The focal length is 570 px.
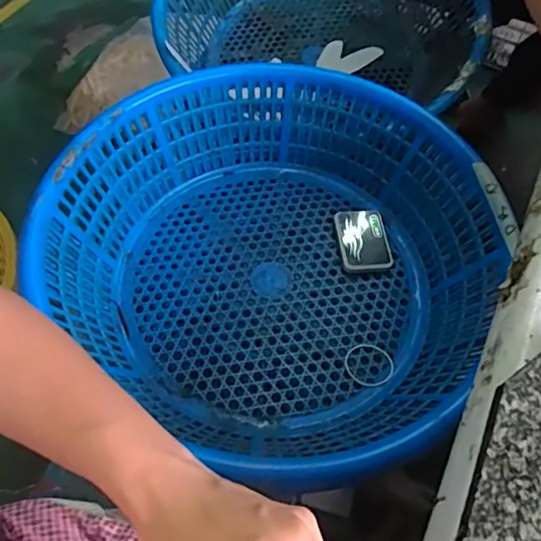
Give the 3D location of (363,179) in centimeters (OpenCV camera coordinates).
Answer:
(13.0, -12.7, 79.6)

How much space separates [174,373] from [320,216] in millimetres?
291

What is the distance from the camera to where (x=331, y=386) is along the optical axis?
2.149ft

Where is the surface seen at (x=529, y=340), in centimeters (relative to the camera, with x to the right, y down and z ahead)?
(18.8, 5.1, 41.2)

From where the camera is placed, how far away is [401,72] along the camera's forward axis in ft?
3.300

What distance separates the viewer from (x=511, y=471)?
34.1cm

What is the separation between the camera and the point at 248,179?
0.810 metres

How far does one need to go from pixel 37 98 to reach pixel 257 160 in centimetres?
94.8

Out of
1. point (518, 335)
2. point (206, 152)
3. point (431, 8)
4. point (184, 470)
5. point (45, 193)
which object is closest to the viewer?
point (184, 470)

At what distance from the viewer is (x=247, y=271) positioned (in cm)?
72.9

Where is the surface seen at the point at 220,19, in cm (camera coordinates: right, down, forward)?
(-9.1, -45.7, 103.6)

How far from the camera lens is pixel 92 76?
1.436 metres

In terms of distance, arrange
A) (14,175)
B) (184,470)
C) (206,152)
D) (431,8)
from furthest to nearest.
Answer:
1. (14,175)
2. (431,8)
3. (206,152)
4. (184,470)

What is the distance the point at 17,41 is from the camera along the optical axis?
162.3cm

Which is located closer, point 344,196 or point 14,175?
point 344,196

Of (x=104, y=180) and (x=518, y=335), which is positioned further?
(x=104, y=180)

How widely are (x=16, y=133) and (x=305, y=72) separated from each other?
1002 mm

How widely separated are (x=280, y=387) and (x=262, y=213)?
0.250 metres

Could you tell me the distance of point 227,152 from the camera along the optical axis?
803 mm

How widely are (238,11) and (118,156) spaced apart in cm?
49.7

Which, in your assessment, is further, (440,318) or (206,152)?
(206,152)

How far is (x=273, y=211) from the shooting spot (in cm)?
78.1

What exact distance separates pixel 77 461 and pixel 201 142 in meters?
0.567
